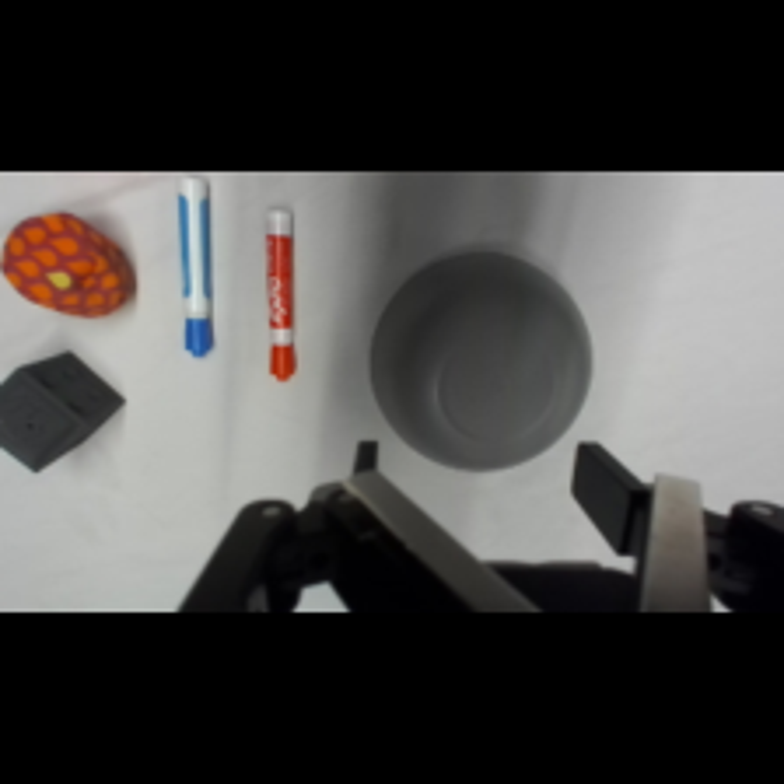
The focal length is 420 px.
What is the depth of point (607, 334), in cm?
34.7
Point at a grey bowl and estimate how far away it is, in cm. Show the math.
Position in the image: (481, 358)
Opposite edges: (404, 285), (557, 438)
Size in the image = sqrt((557 - 404)^2 + (438 - 285)^2) = 216 px
Actual size: about 16.0 cm
Depth = focal length * actual size / size in the image = 420 * 16.0 / 216 = 31.1 cm
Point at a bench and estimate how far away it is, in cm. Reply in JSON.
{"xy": [701, 281], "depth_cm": 33.9}
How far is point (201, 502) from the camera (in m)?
0.37
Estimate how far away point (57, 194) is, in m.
0.29
